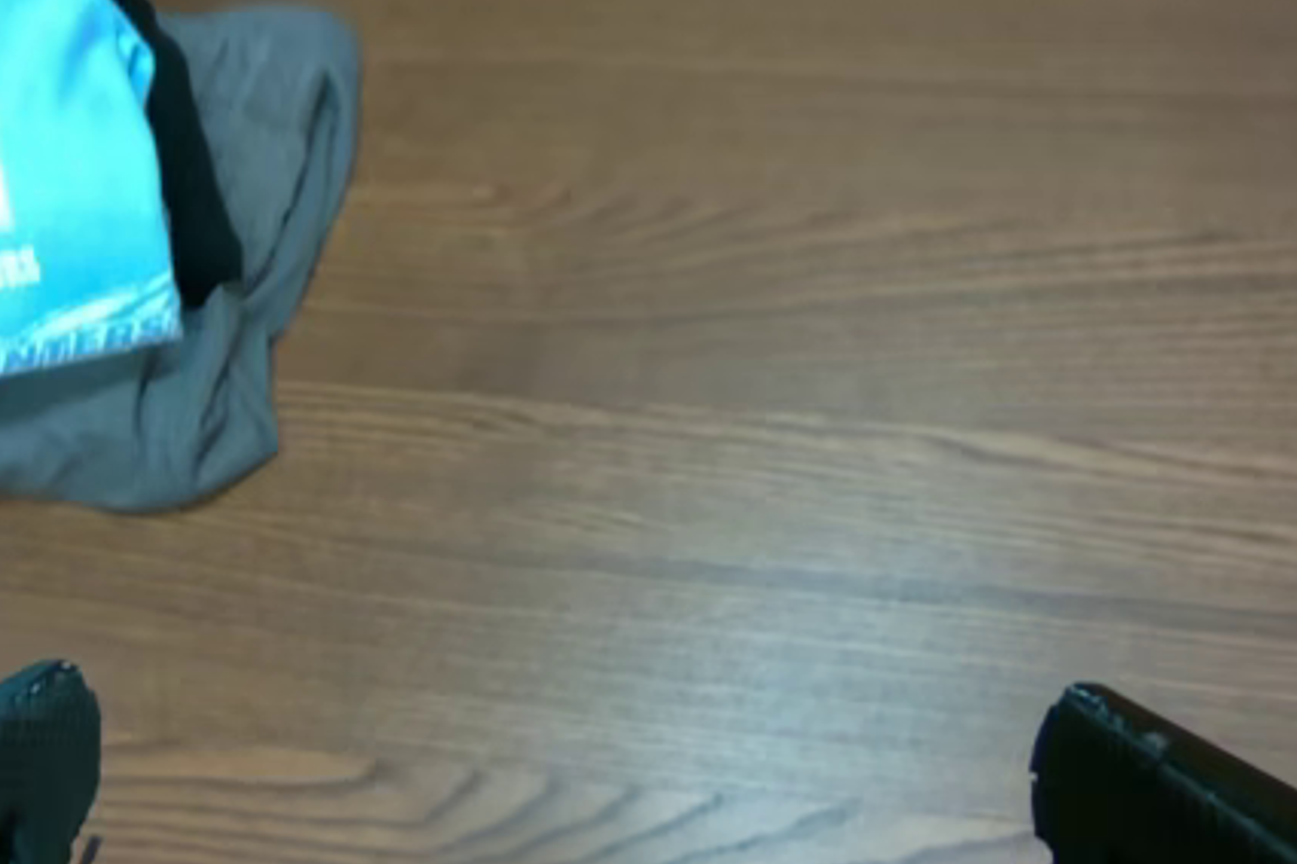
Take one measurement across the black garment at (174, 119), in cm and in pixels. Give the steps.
Physical span: about 13.6 cm
Endpoints: (147, 1), (214, 287)
Span in the image = sqrt((214 - 147)^2 + (287 - 1)^2) = 294 px
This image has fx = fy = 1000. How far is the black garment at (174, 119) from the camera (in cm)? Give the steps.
Distance = focal length * physical span / span in the image = 1000 * 13.6 / 294 = 46.3 cm
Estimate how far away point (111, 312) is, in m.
0.382
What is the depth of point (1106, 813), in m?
0.084
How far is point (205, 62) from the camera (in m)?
0.476
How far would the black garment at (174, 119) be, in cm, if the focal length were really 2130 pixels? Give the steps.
Distance = focal length * physical span / span in the image = 2130 * 13.6 / 294 = 98.5 cm
